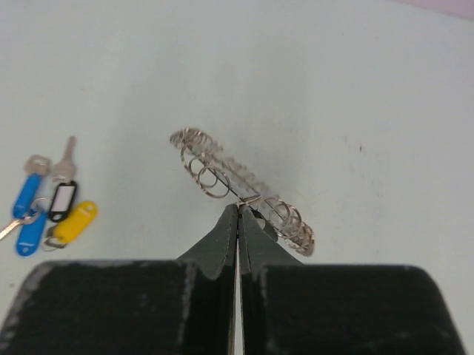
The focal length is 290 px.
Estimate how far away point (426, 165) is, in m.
0.37
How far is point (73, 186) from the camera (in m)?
0.30
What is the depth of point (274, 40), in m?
0.38
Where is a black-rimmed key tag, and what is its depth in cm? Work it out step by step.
Position in the image: (64, 195)
Edge pixels: (55, 222), (69, 182)
Size in pixels = sqrt((69 - 55)**2 + (222 - 182)**2) = 42 px
Actual size ~ 4.3 cm
Depth = focal length * actual size / size in pixels = 290 * 4.3 / 42 = 29.7 cm
